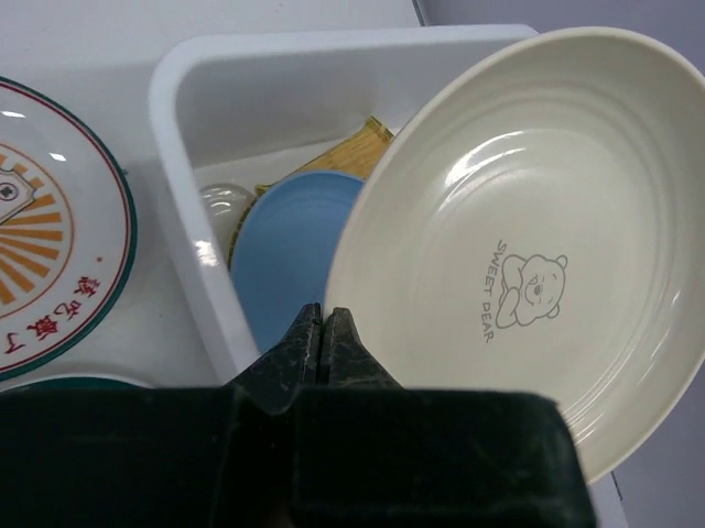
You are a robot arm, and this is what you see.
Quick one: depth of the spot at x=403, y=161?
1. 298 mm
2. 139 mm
2.
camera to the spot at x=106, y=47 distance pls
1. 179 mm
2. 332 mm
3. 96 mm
2.
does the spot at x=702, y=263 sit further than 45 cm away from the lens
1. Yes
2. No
2.
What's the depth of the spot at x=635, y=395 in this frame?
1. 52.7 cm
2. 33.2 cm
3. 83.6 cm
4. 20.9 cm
4.
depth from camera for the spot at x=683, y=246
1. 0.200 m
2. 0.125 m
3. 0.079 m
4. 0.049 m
1.
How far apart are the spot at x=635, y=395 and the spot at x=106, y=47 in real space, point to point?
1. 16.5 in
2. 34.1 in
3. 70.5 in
1.
